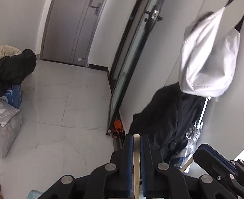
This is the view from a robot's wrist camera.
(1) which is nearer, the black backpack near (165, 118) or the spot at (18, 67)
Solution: the black backpack near (165, 118)
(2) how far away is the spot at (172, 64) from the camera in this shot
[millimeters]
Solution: approx. 709mm
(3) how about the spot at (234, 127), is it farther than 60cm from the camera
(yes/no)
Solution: no
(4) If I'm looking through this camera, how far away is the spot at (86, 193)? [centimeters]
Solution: approx. 5.6cm
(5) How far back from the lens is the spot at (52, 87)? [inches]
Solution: approx. 60.4in
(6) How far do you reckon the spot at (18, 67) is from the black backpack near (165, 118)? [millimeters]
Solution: approx. 975mm
